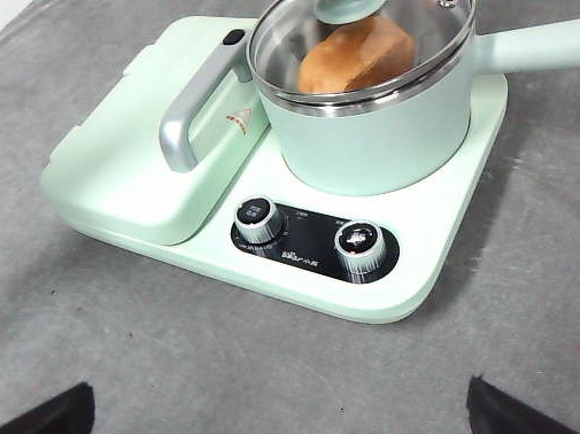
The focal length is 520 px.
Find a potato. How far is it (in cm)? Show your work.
Location: (357, 54)
Endpoints: (297, 74), (412, 38)
Span in pixels = √((412 - 297)² + (74 - 38)²) = 121 px
Physical span ≈ 8.2 cm
Depth = focal length · physical span / span in pixels = 520 · 8.2 / 121 = 35.2 cm
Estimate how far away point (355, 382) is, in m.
0.374
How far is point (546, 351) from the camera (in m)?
0.350
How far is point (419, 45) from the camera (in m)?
0.351
